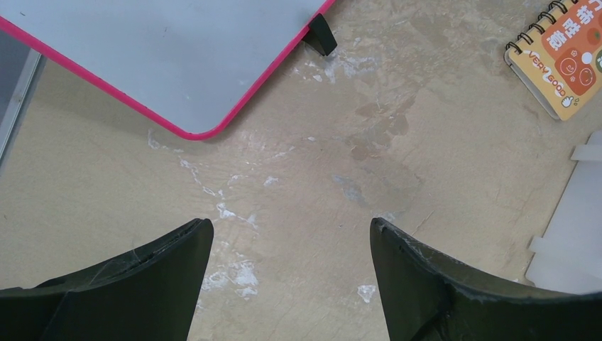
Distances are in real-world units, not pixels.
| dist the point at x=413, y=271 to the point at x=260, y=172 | 0.194 m |
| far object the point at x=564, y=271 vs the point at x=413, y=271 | the point at x=564, y=271 |
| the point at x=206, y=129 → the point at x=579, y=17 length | 0.324 m |
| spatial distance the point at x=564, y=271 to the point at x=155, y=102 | 0.334 m |
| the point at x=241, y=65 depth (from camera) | 0.223 m |
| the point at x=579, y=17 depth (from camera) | 0.256 m |
